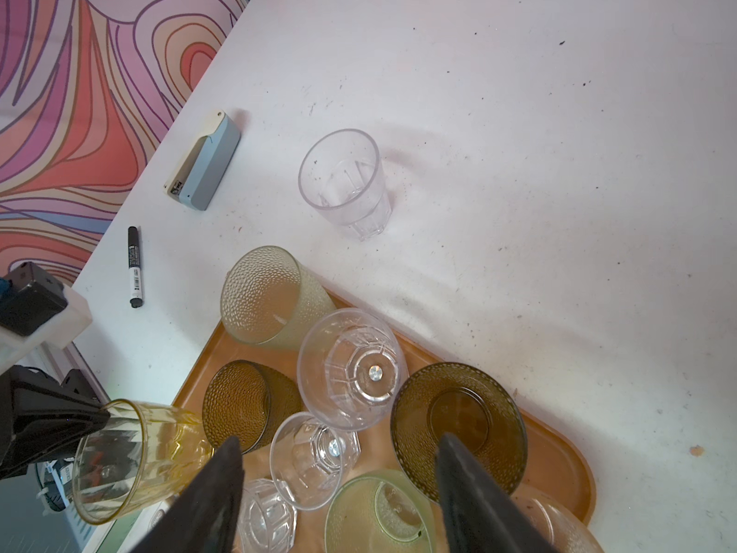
Where do I need to move, side to side and up and down, to be pointing at the tray at 557,471? Reply in plain English.
Just 6.8 in right and 5.6 in down.
